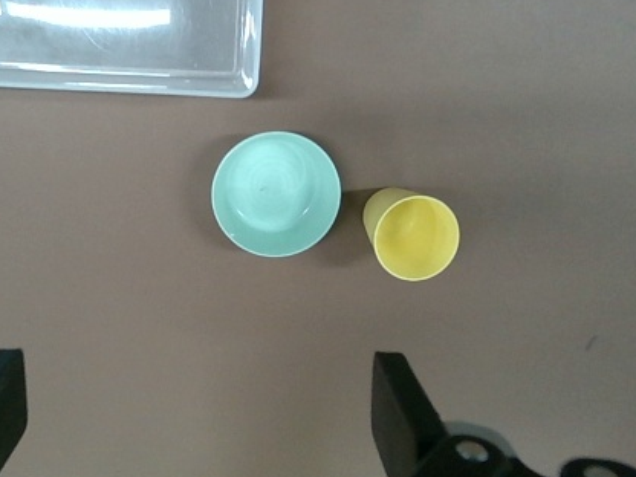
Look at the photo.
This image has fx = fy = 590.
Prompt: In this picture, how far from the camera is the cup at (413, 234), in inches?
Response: 22.5 inches

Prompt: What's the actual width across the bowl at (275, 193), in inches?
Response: 4.9 inches

